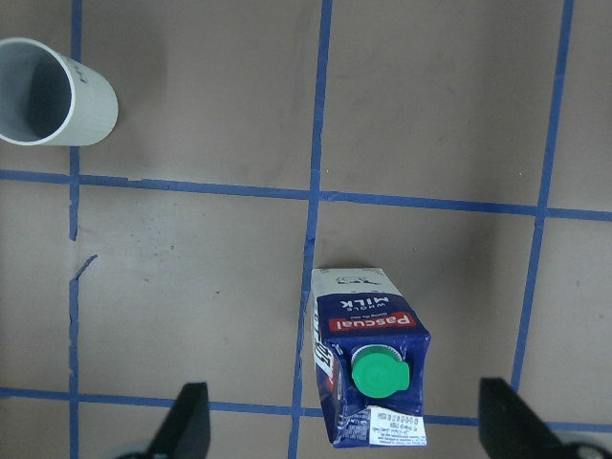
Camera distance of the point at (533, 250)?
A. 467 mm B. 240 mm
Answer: A. 467 mm
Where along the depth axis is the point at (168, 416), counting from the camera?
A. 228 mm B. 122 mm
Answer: B. 122 mm
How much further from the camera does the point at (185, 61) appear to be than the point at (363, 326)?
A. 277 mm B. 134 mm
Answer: B. 134 mm
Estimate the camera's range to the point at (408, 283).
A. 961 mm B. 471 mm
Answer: B. 471 mm
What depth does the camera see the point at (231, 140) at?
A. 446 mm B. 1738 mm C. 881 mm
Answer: A. 446 mm
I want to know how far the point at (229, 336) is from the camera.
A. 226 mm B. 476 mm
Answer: B. 476 mm
